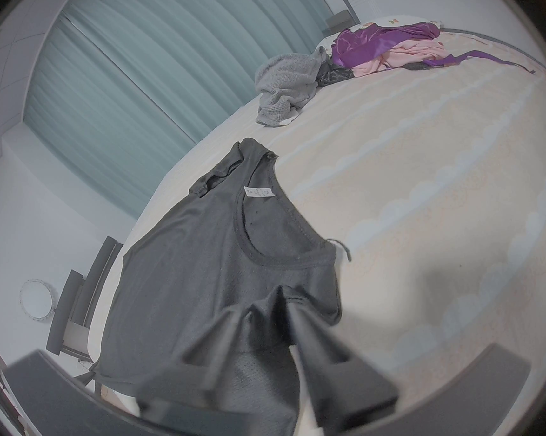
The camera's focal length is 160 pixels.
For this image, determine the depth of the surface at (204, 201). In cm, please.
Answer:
29.3 cm
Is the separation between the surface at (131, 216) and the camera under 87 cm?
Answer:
no
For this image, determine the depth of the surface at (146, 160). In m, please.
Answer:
1.435 m
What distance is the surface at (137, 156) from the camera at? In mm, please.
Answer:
1387 mm
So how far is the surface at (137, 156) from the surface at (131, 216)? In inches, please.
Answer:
44.6 in
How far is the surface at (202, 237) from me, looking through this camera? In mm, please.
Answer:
231 mm
